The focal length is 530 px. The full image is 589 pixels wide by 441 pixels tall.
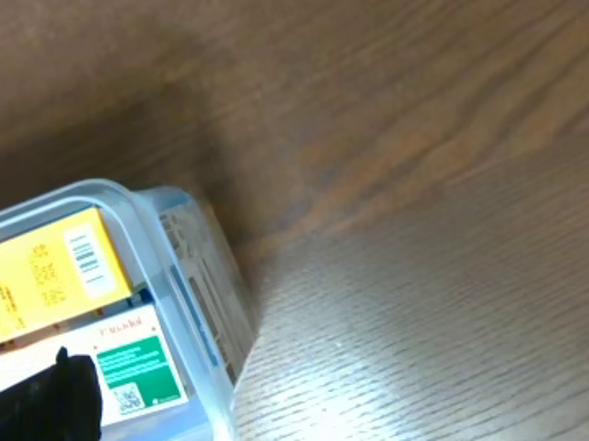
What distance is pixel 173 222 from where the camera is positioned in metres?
0.258

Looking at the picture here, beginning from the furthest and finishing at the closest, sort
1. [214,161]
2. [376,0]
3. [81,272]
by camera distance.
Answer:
1. [214,161]
2. [376,0]
3. [81,272]

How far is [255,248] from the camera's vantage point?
310 millimetres

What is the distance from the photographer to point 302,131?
296 millimetres

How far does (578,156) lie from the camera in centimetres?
27.7

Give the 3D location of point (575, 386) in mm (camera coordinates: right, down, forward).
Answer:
(166, 98, 297)

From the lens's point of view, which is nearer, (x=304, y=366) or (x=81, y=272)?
(x=81, y=272)

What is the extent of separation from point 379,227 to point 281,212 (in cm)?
5.6

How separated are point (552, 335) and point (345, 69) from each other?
0.193 meters

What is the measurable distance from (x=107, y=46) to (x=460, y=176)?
0.680 feet

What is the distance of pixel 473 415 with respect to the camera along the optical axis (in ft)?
1.011

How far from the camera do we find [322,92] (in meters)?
0.291

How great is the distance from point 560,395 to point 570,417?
0.015 m

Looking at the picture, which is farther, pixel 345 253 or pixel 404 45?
pixel 345 253

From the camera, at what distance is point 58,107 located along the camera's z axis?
1.028 ft

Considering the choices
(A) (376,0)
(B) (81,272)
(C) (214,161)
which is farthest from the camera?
(C) (214,161)

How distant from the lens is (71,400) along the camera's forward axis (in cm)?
9.3

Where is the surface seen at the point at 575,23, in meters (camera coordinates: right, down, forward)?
(0.151, -0.106, 0.266)

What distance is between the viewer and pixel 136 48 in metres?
0.302

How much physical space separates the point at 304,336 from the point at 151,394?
0.088m

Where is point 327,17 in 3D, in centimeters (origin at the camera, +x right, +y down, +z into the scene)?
(1.8, -11.0, 28.4)

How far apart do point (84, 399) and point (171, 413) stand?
0.195 m
